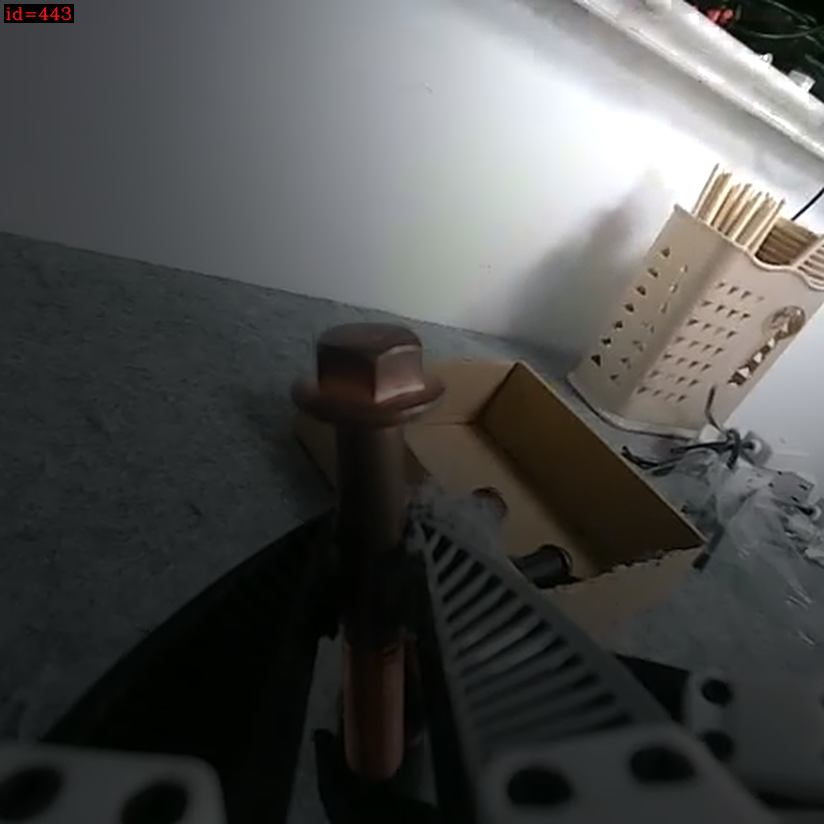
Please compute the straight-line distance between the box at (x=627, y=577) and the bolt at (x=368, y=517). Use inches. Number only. 10.4
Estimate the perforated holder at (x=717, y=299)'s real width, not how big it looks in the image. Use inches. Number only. 8.1
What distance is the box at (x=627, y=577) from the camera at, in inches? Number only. 13.5
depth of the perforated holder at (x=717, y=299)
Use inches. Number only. 22.8
